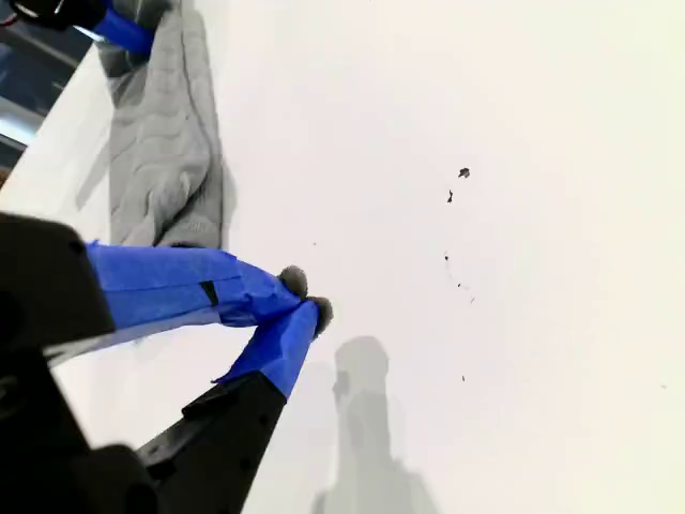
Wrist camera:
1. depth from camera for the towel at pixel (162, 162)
303 millimetres
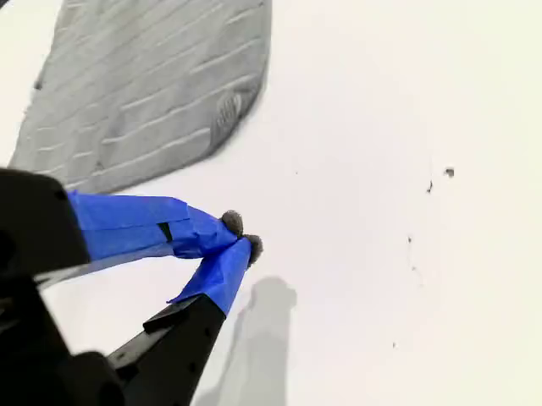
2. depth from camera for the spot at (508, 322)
121 millimetres
